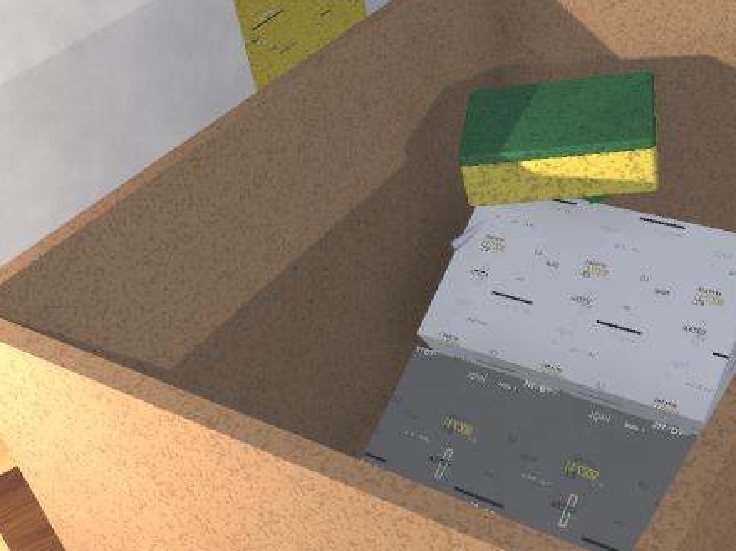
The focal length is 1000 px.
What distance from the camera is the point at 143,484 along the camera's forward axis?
0.337 meters

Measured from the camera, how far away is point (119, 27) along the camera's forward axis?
823 mm

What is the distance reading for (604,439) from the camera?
1.500 ft

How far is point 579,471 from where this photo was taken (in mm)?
455

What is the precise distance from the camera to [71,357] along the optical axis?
32.2cm

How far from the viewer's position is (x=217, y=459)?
0.293m

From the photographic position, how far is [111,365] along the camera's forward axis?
1.034ft

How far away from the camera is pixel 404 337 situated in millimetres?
600
